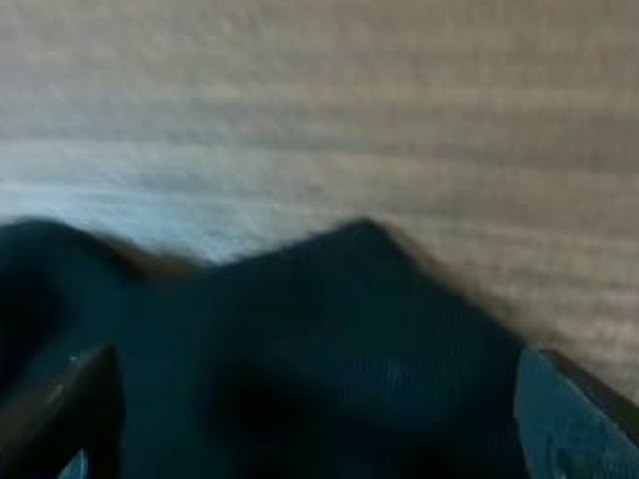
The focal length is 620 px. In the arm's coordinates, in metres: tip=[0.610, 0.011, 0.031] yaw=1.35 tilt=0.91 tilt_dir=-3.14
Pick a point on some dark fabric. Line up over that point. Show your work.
Dark fabric: at (321, 376)
Going straight down, the gripper lands at: (373, 391)
Error right in the picture: about -0.011 m
Error up in the picture: about 0.003 m
Picture right, in the arm's axes = (cos(yaw), sin(yaw)) = (cos(1.35), sin(1.35)) = (0.219, 0.976)
Picture up, in the arm's axes = (-sin(yaw), cos(yaw)) = (-0.976, 0.219)
Move = error right * picture right + error up * picture up = -0.011 * (0.219, 0.976) + 0.003 * (-0.976, 0.219) = (-0.005, -0.010) m
Goal = tip + move = (0.610, 0.011) + (-0.005, -0.010) = (0.605, 0.001) m
Distance to move = sqrt((-0.005)^2 + (-0.010)^2) = 0.011 m
Lined up already (within 0.02 m)? 0.011 < 0.02, so yes
